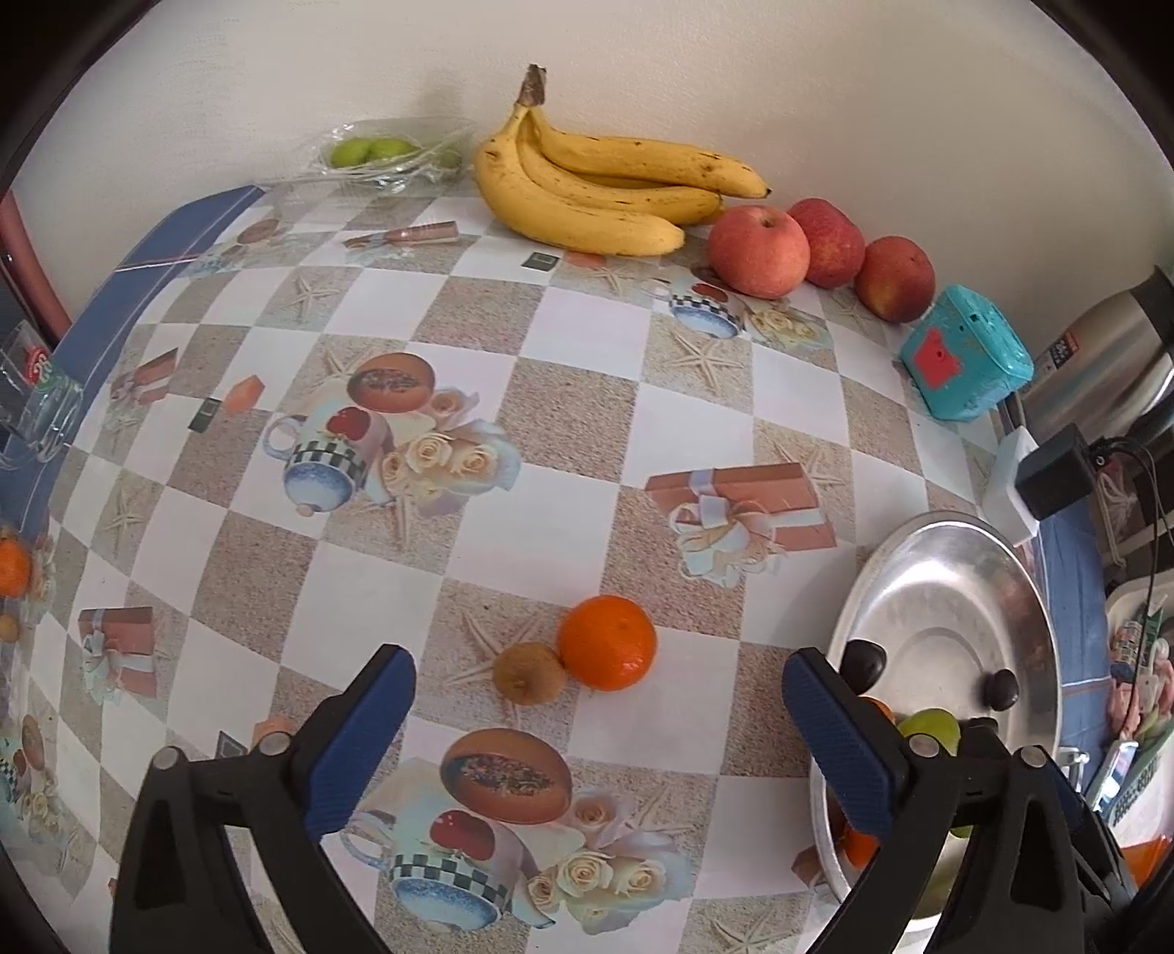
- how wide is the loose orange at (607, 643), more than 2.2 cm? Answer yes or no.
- yes
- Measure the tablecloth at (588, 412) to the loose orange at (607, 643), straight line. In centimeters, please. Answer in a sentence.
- The direct distance between the tablecloth at (588, 412) and the loose orange at (607, 643) works out to 11.9 cm.
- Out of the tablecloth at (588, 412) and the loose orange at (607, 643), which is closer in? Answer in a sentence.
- Comparing the tablecloth at (588, 412) with the loose orange at (607, 643), the nearer to the camera is the loose orange.
